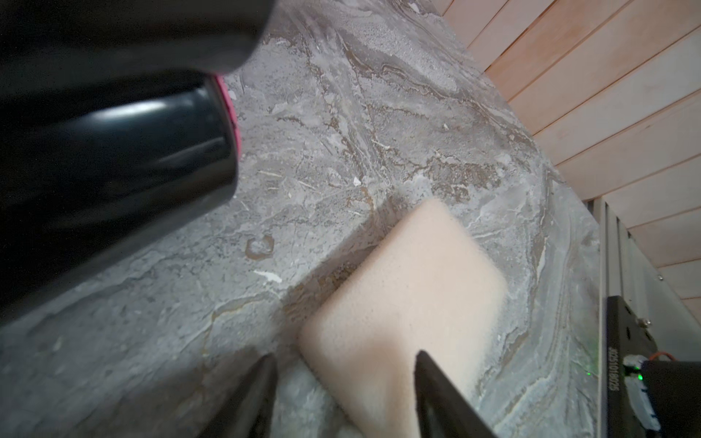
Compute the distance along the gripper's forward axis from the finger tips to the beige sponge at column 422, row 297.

0.026 m.

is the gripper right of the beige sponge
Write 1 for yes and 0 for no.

0

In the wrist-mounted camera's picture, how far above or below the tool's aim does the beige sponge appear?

Offset is 0.007 m up.

